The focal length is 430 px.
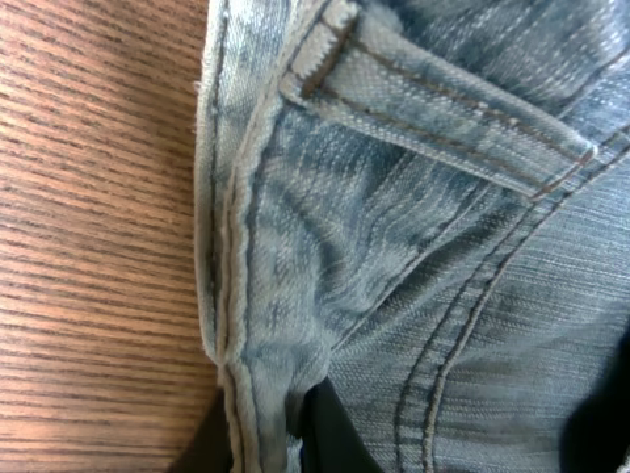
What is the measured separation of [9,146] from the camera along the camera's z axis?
0.066 metres

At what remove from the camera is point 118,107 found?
0.232 feet

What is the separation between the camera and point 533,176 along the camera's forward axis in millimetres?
115

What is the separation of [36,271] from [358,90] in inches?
2.77

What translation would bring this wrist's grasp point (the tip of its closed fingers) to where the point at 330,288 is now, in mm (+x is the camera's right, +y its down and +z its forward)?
(13, -22, 6)

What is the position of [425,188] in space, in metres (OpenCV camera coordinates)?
(0.026, -0.011, 0.102)

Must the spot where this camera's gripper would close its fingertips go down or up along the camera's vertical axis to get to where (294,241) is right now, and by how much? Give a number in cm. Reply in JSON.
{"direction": "up", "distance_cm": 3.3}

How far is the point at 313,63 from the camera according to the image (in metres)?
0.080

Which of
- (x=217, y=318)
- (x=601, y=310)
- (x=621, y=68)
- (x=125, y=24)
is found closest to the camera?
(x=125, y=24)

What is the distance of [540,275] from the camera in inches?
5.19

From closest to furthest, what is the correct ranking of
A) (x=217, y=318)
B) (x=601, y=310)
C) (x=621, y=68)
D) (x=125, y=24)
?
(x=125, y=24) < (x=217, y=318) < (x=621, y=68) < (x=601, y=310)

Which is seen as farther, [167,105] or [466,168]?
[466,168]

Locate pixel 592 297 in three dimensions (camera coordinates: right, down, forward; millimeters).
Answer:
(90, 20, 146)

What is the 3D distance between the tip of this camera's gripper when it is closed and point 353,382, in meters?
0.030

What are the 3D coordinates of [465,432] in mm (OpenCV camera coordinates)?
(49, 64, 143)

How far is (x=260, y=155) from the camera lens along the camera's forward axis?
0.270ft

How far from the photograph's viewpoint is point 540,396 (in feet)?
0.507

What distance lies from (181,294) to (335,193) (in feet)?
0.128

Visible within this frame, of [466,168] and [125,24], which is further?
[466,168]

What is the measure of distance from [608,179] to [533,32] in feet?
0.178

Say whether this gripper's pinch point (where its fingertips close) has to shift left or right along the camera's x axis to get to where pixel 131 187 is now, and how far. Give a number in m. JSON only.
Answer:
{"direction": "left", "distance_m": 0.025}

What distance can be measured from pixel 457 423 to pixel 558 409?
0.049 metres

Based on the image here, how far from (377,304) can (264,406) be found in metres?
0.039

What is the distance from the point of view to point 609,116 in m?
0.118

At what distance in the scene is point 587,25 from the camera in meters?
0.103

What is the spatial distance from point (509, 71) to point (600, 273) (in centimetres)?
8.0
